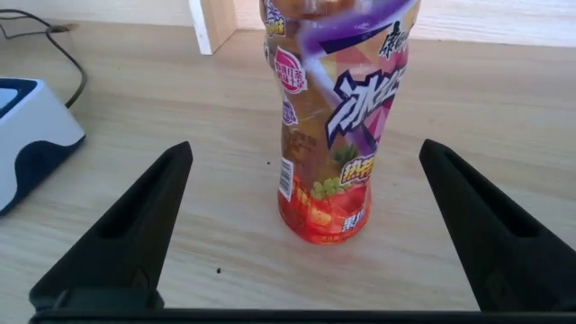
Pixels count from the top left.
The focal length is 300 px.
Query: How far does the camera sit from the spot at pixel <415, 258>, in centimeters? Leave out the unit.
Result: 19.3
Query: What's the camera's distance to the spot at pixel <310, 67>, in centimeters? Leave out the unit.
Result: 10.7
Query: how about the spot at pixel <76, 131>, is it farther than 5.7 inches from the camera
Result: yes
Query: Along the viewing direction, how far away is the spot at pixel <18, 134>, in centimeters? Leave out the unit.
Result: 23.5
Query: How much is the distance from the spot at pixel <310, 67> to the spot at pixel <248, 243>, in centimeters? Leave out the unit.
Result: 14.0
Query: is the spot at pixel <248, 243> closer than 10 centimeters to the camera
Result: no
